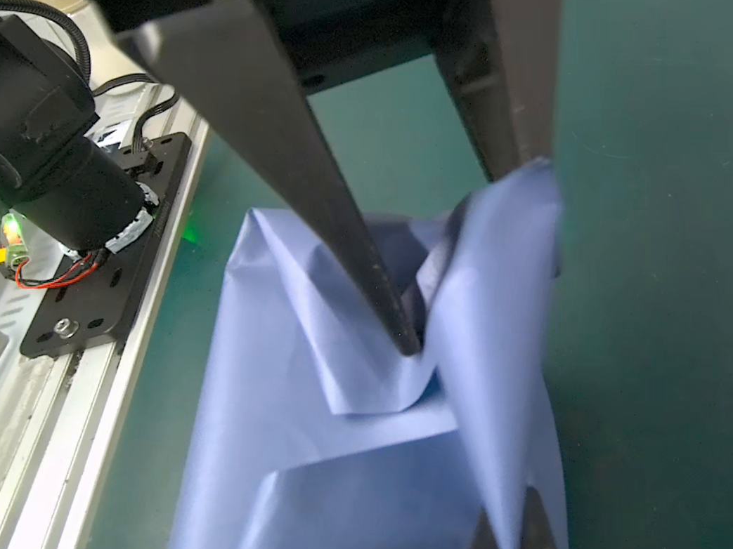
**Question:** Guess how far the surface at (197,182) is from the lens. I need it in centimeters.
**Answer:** Looks like 45.4 centimeters.

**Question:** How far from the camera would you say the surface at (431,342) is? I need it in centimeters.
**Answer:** About 9.4 centimeters from the camera.

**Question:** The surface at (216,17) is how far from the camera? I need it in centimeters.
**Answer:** Approximately 9.7 centimeters.

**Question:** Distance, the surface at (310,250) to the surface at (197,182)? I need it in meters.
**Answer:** 0.344 meters or so.

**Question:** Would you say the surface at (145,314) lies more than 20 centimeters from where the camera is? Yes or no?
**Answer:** Yes

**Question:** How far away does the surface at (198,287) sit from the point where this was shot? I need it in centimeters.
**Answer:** 38.1 centimeters.

